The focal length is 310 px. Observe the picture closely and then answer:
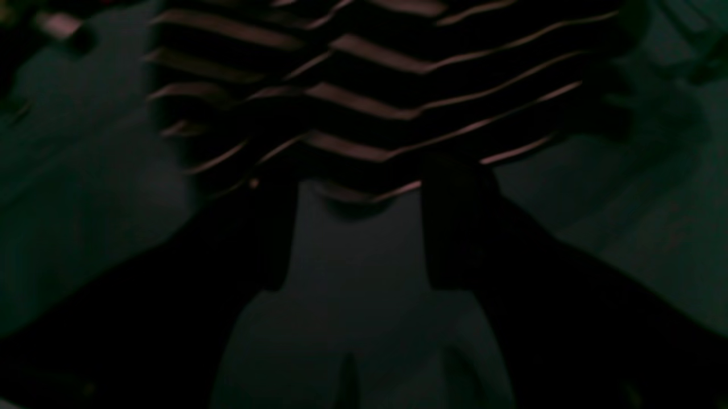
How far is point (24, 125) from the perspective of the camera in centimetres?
22.3

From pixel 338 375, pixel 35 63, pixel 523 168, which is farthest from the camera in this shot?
pixel 35 63

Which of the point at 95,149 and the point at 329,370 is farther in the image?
the point at 95,149

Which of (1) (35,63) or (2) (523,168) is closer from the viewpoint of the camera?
(2) (523,168)

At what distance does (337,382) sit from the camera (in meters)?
0.148

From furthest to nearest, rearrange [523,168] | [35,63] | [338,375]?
1. [35,63]
2. [523,168]
3. [338,375]

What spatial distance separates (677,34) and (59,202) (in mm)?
440

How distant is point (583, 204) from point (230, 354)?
21.0cm

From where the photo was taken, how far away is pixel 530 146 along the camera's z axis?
7.65 inches

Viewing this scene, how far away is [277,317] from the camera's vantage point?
0.529ft

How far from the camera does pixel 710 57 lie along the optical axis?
0.211m

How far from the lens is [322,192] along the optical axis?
0.189 m

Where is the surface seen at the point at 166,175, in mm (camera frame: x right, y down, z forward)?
(-133, -21, 201)

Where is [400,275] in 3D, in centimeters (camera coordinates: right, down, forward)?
(1.6, 3.7, 16.7)

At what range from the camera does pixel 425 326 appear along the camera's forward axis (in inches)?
6.14

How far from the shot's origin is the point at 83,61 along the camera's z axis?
9.69 inches

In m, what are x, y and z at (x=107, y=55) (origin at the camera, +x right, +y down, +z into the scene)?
(-0.214, -0.124, 0.248)

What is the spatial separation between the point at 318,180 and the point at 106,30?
24.7cm

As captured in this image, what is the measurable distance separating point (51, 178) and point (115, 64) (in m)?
0.104

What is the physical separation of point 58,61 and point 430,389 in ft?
1.194

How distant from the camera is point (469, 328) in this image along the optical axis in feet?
0.507

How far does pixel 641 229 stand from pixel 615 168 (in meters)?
0.040

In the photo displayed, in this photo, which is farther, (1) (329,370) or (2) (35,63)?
(2) (35,63)
